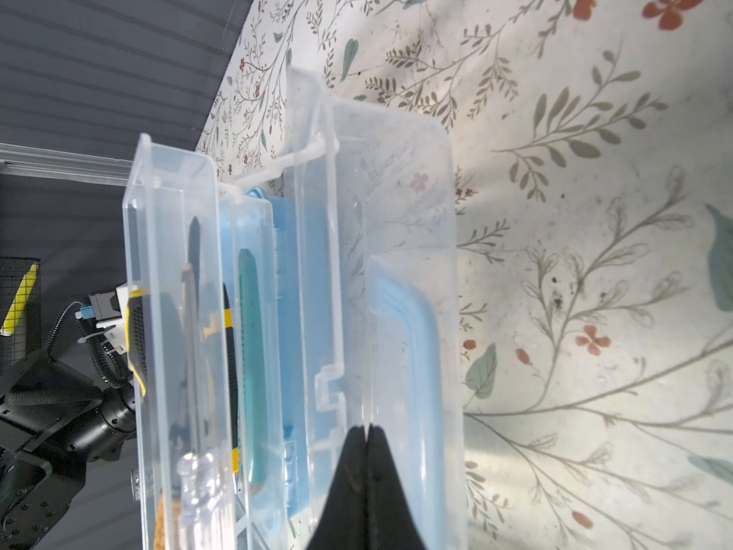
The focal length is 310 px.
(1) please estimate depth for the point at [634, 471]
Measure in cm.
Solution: approximately 12.9 centimetres
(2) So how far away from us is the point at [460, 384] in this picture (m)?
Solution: approximately 0.183 metres
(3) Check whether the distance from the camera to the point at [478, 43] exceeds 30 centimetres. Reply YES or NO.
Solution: NO
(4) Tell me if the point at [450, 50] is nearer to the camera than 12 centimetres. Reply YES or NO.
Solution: NO
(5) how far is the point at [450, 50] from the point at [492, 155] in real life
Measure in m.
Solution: approximately 0.070 metres
